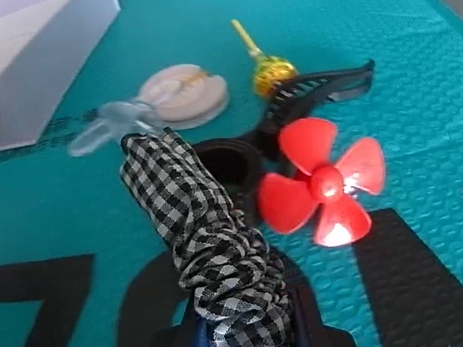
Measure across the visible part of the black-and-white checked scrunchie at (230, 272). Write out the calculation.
Actual size ~ 2.6 cm
Edges: (178, 271), (259, 233)
Apparent size = sqrt((259 - 178)**2 + (271 - 233)**2) = 89 px
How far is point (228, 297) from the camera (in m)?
0.097
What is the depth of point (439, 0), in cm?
27.2
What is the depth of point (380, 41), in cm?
25.1
